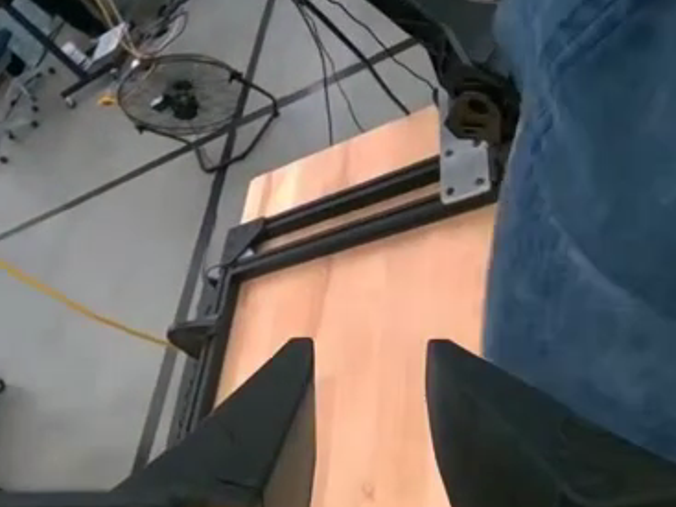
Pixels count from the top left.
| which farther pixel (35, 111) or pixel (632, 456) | pixel (35, 111) |
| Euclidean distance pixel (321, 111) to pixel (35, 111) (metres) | 3.5 |
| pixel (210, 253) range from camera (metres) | 2.4 |
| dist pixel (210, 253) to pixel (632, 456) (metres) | 2.4 |
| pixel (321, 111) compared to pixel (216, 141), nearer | pixel (321, 111) |
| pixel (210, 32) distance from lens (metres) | 3.8 |
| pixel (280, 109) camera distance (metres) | 2.7 |
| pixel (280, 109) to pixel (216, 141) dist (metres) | 0.4 |
